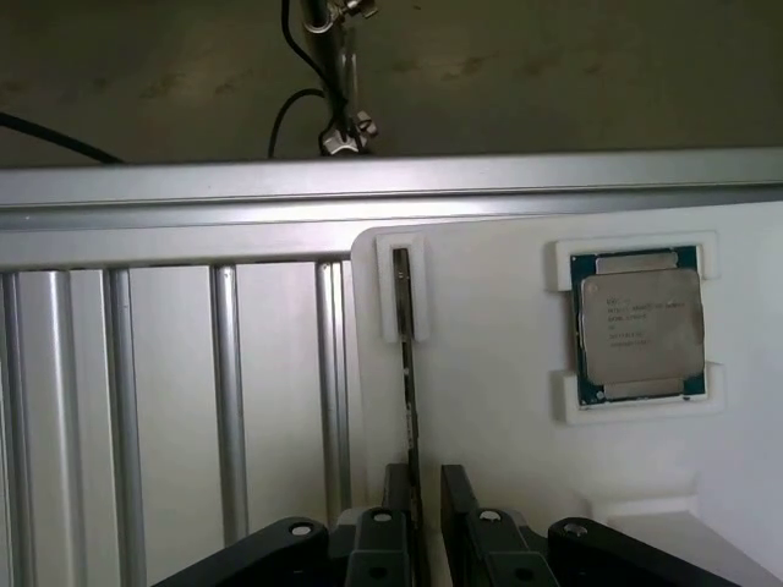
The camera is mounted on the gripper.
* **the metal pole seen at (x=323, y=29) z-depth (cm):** 34.8
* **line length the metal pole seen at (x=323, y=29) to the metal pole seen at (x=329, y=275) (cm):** 25.1
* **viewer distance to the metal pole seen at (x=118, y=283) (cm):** 17.8
